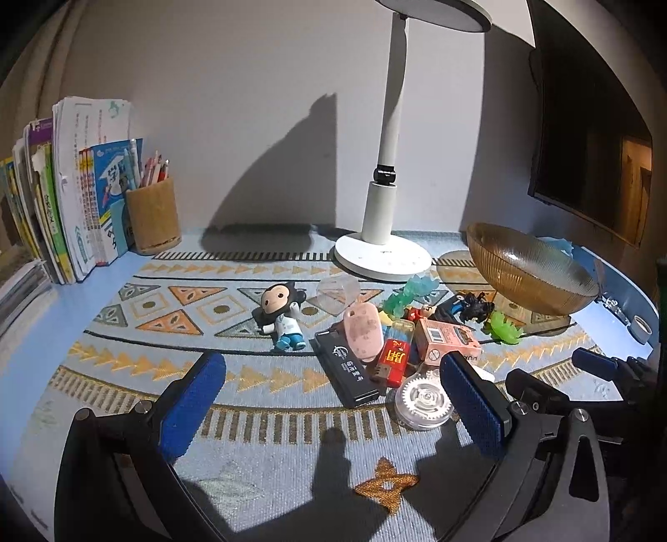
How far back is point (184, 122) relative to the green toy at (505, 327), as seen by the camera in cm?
10.2

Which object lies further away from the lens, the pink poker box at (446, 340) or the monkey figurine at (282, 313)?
monkey figurine

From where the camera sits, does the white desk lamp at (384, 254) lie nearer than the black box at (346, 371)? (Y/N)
N

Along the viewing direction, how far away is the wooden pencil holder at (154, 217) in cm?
34.7

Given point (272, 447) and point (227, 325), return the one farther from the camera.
point (227, 325)

